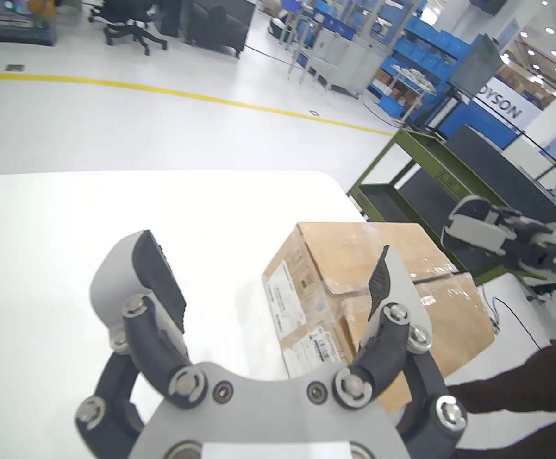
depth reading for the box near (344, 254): 0.33 meters
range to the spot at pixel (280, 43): 5.11 meters
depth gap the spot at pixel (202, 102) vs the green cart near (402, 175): 0.77 meters
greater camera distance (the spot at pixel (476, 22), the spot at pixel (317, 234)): the spot at pixel (476, 22)
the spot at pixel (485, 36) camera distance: 3.28 meters
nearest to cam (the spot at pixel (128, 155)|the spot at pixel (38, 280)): the spot at pixel (38, 280)
